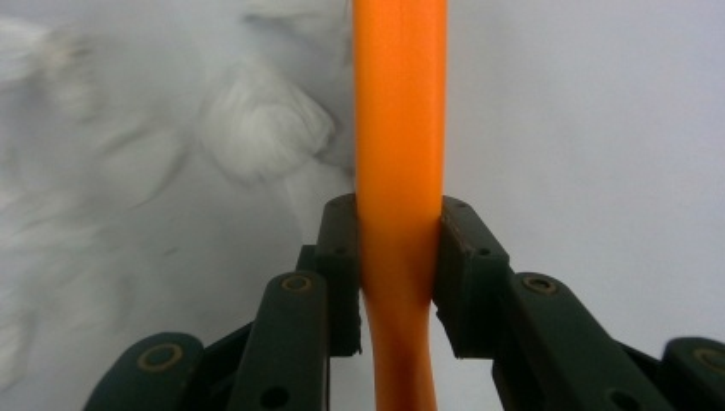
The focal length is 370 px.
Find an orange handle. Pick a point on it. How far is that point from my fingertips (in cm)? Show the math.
Where the fingertips would meet: at (391, 226), depth ≈ 11.2 cm
Orange handle: at (399, 24), depth ≈ 7.9 cm
Ahead = object depth - fingertip depth = 7.9 - 11.2 = -3.3 cm
Right of the fingertips ≈ -0.1 cm
Down from the fingertips ≈ -4.5 cm
Total distance = √(ahead² + right² + down²) = √((-3.3)² + (-0.1)² + (-4.5)²) = 5.6 cm
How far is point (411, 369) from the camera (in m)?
0.10
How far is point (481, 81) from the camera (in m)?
0.17
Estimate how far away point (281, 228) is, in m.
0.15
